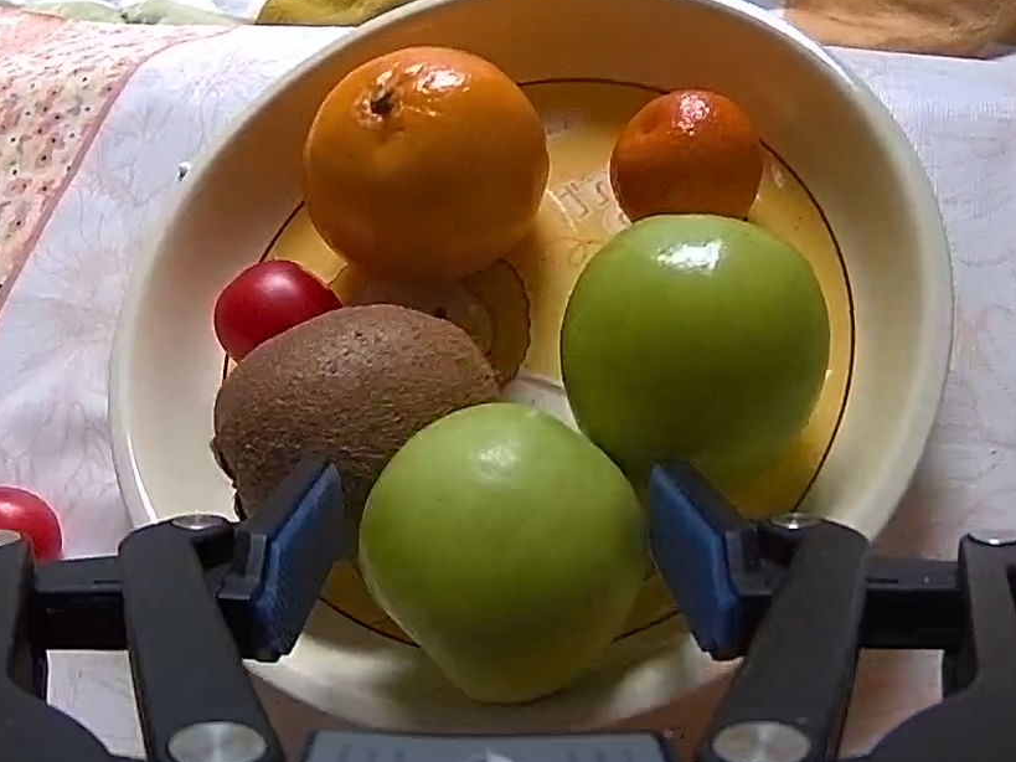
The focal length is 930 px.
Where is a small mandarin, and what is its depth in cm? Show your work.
Location: (684, 154)
Endpoints: (612, 155), (765, 153)
Size in the image = sqrt((765 - 612)^2 + (155 - 153)^2) = 153 px
Physical size ≈ 3.7 cm
Distance = focal length * physical size / size in the image = 930 * 3.7 / 153 = 22.5 cm
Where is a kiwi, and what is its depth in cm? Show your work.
Location: (354, 396)
Endpoints: (236, 491), (441, 319)
Size in the image = sqrt((441 - 236)^2 + (491 - 319)^2) = 268 px
Physical size ≈ 5.8 cm
Distance = focal length * physical size / size in the image = 930 * 5.8 / 268 = 20.1 cm
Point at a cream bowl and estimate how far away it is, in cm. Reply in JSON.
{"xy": [906, 190], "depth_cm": 19.1}
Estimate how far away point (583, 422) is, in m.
0.18
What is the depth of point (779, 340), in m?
0.16
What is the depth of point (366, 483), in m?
0.18
